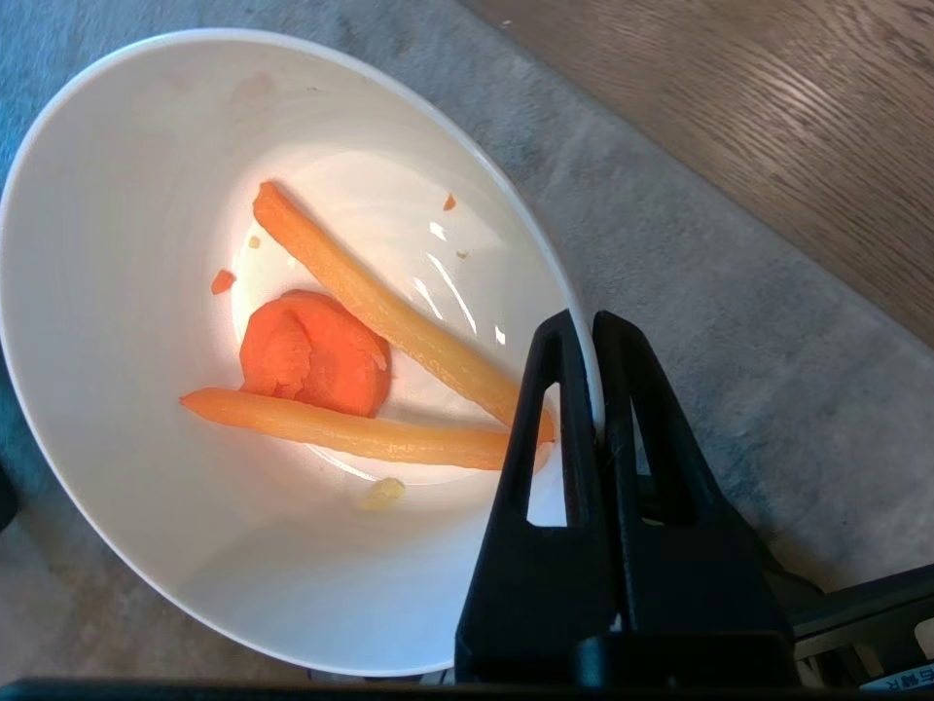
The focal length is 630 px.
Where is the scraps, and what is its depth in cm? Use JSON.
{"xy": [311, 356], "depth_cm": 15.0}
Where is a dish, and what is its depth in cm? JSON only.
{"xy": [138, 244], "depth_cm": 13.7}
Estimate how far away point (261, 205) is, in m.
0.143
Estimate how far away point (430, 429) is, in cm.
15.0
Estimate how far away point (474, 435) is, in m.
0.148
